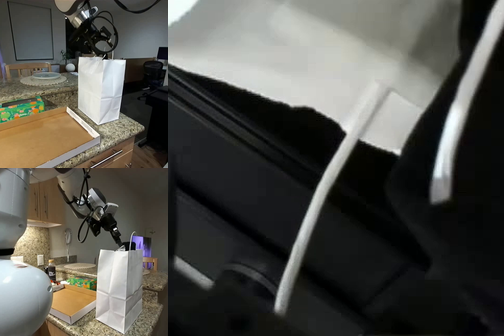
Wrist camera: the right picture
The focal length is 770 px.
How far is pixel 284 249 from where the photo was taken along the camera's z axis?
131.9cm

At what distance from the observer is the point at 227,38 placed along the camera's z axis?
23.7cm

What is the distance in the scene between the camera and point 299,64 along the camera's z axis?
0.24 metres

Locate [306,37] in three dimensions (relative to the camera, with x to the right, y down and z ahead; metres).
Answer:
(-0.010, -0.041, 0.240)

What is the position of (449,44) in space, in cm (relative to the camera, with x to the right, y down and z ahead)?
(3.6, -4.0, 24.9)

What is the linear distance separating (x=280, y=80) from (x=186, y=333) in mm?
154

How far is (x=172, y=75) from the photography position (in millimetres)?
1217

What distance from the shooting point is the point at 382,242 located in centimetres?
117.8

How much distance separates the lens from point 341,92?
9.28 inches

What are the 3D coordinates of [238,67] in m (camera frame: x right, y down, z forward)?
(-0.031, -0.032, 0.237)

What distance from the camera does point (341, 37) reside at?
9.48 inches

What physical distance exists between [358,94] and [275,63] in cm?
2.8

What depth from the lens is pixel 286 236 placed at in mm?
1297

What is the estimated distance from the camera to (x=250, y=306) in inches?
3.81
